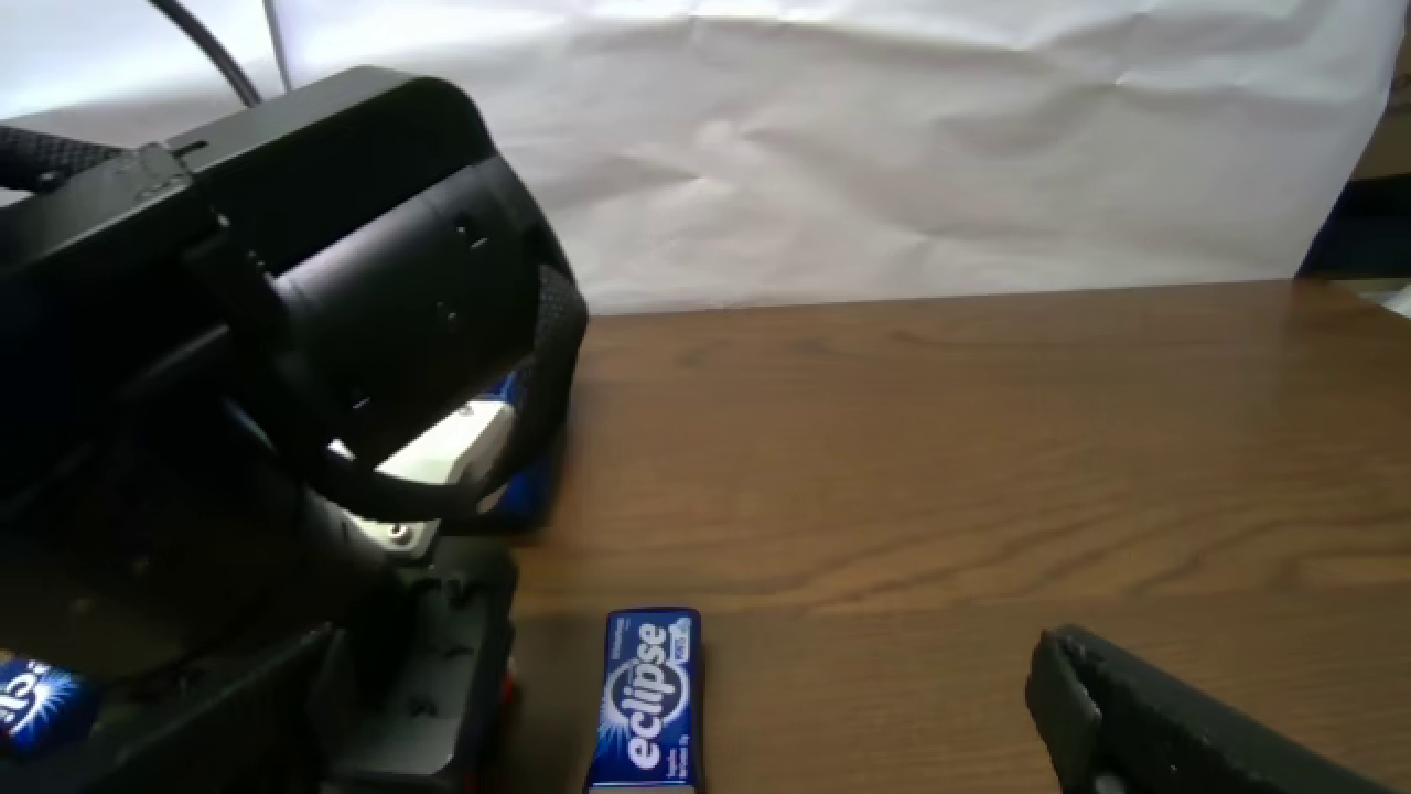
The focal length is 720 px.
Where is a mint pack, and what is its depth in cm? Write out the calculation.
Location: (651, 695)
Edge pixels: (602, 700), (699, 700)
Apparent span = 699 - 602 = 97 px
True span: about 3.6 cm
Distance = focal length * true span / apparent span = 720 * 3.6 / 97 = 26.7 cm
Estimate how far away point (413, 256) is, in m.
0.13
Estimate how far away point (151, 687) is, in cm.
13.9
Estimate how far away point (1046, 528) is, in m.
0.37
